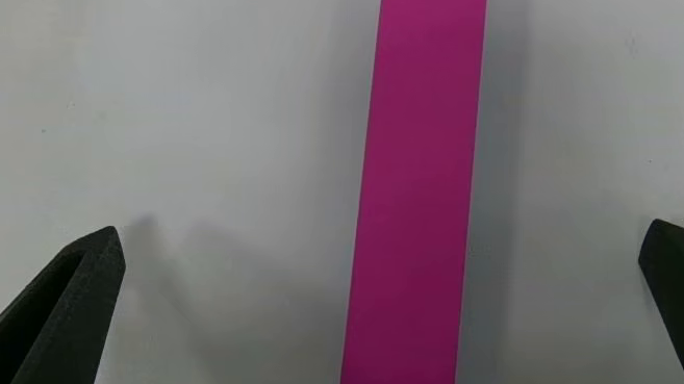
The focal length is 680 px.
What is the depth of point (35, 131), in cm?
15.0
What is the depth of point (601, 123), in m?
0.140
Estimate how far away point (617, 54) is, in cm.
14.2
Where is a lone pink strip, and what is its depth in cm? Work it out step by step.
Pixel: (410, 257)
Edge pixels: (353, 259), (466, 269)
Span in pixels = sqrt((466 - 353)^2 + (269 - 259)^2) = 113 px
Physical span: about 2.0 cm
Distance = focal length * physical span / span in pixels = 680 * 2.0 / 113 = 12.0 cm
